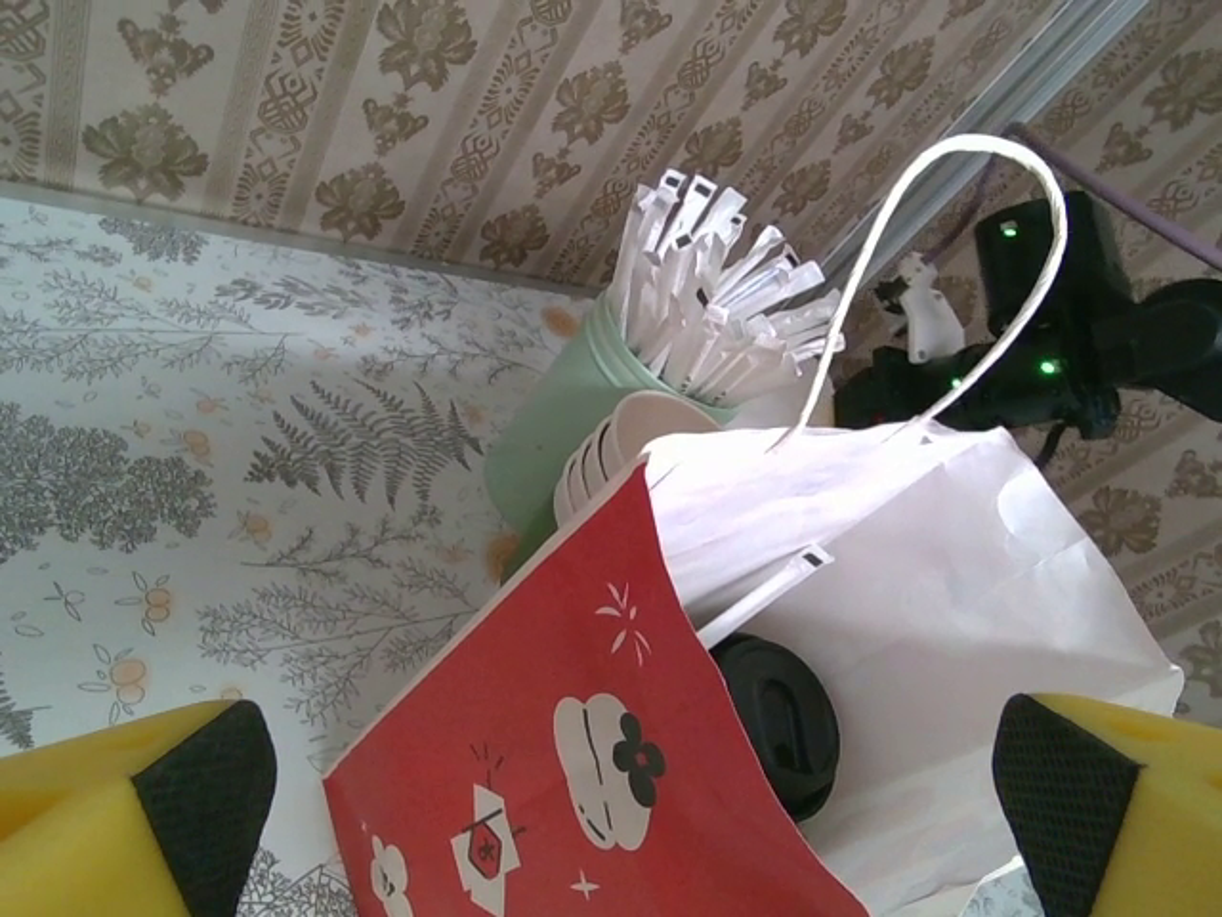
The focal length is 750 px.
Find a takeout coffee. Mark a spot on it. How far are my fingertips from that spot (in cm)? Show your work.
Where the fingertips would meet: at (631, 732), depth ≈ 9.4 cm
Takeout coffee: at (774, 725), depth ≈ 33.1 cm
Ahead = object depth - fingertip depth = 33.1 - 9.4 = 23.7 cm
Right of the fingertips ≈ 6.8 cm
Down from the fingertips ≈ 8.4 cm
Total distance = √(ahead² + right² + down²) = √(23.7² + 6.8² + 8.4²) = 26.0 cm
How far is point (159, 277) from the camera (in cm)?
45.4
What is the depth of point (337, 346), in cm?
50.0
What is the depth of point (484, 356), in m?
0.580
